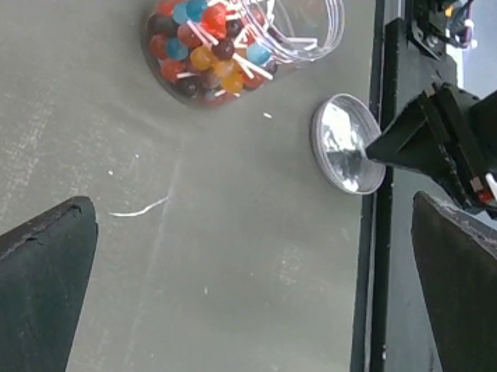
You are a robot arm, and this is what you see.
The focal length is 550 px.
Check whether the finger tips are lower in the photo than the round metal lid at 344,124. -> Yes.
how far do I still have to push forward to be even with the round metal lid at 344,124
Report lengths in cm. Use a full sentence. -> Along the tool axis, the round metal lid at 344,124 sits beyond the tool tip by 23.5 centimeters.
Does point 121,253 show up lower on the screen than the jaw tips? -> Yes.
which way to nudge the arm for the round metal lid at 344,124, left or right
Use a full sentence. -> With the gripper as reference, the round metal lid at 344,124 sits to the right.
